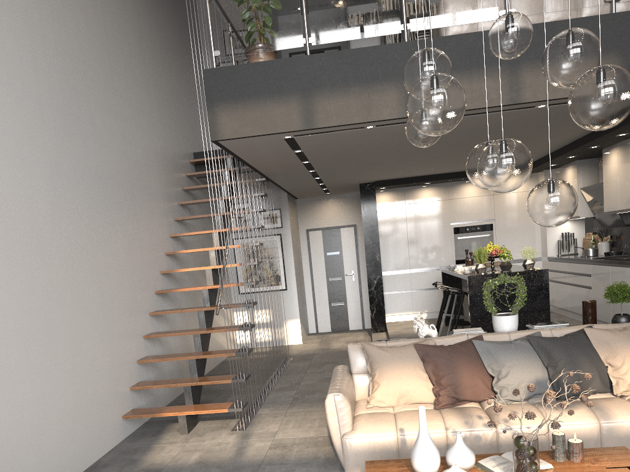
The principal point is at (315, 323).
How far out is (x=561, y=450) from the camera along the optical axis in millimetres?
2879

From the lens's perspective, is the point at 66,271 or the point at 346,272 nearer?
the point at 66,271

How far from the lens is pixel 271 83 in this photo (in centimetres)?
461

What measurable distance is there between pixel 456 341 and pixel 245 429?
2137 mm

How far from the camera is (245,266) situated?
9.49 m

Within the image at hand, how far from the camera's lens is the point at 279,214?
30.6 ft

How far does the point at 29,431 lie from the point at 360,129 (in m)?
3.65

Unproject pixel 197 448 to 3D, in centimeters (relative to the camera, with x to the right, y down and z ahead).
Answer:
(-103, 109, 470)

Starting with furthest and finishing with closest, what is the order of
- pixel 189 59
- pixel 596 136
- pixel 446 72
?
pixel 189 59
pixel 596 136
pixel 446 72

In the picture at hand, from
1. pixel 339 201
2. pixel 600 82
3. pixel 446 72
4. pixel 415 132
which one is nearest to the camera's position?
pixel 600 82

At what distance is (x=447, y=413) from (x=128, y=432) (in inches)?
125

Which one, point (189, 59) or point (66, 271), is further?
point (189, 59)

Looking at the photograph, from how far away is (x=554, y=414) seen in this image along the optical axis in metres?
3.57

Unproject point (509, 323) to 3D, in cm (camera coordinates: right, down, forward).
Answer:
(164, 0, 455)

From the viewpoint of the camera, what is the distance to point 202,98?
29.0 feet

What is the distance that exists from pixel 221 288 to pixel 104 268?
3.64 feet

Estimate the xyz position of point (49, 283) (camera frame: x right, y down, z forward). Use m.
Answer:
(-2.06, -0.31, 4.17)

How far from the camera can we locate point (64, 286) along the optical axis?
4.37 m

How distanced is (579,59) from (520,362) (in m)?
2.23

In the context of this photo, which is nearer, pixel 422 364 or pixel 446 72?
pixel 446 72

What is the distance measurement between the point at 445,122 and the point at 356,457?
2297mm

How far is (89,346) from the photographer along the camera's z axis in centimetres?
468

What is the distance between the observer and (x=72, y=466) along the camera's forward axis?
14.0 feet
